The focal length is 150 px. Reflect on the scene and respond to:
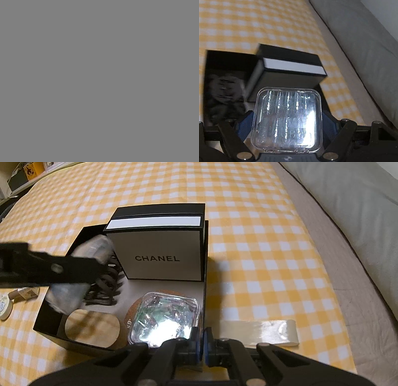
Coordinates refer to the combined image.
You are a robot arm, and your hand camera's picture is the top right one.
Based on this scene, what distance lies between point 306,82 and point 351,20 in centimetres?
47.1

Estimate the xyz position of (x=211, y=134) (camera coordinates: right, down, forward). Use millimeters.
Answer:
(-59, 37, 81)

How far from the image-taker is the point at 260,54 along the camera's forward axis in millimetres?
196

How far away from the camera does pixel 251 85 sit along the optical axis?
219 millimetres

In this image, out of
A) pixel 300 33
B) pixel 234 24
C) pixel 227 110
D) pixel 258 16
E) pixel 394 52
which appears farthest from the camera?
pixel 394 52

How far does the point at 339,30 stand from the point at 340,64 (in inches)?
6.40

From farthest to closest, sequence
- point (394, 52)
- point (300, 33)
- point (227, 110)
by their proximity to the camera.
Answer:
point (394, 52) → point (300, 33) → point (227, 110)

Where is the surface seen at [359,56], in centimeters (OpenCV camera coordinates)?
(24.0, -9.4, 52.9)

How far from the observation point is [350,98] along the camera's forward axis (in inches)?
17.05

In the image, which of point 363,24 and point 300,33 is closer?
point 300,33

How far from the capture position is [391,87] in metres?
0.46

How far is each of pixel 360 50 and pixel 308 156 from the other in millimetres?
547

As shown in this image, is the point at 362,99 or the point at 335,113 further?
the point at 362,99

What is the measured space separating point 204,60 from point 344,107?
364 millimetres

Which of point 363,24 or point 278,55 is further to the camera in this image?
point 363,24

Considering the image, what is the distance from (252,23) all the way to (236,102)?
248 millimetres

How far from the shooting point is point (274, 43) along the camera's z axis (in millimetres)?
364

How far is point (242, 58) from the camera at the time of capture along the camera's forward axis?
0.22 metres

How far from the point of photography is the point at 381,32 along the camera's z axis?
600mm

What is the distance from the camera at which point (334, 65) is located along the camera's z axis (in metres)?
0.47

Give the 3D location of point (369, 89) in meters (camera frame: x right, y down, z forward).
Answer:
(0.276, 0.034, 0.516)

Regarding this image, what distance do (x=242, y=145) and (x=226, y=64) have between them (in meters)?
0.19

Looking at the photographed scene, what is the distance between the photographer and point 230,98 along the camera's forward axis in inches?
7.23
